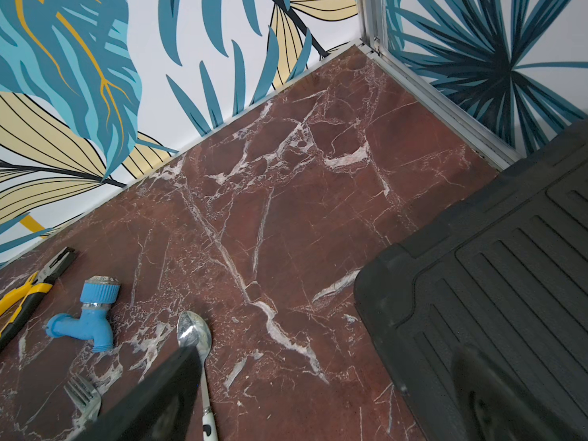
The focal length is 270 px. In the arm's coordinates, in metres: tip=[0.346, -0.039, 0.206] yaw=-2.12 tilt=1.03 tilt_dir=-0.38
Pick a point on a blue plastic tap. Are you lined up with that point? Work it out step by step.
Blue plastic tap: at (90, 327)
Where the gripper would land if lowered vertically: (379, 371)
Offset right in the image ≈ -0.344 m
Offset up in the image ≈ 0.043 m
Image right, in the arm's axes = (cos(yaw), sin(yaw)) = (cos(-2.12), sin(-2.12)) = (-0.522, -0.853)
Image up, in the arm's axes = (-sin(yaw), cos(yaw)) = (0.853, -0.522)
Move = offset right × image right + offset up × image up = -0.344 × (-0.522, -0.853) + 0.043 × (0.853, -0.522) = (0.216, 0.271) m
Goal = tip + move = (0.346, -0.039) + (0.216, 0.271) = (0.562, 0.232) m
Length of the move = √(0.216² + 0.271²) = 0.347 m
Lined up (within 0.02 m)? 0.347 ≥ 0.02, so no
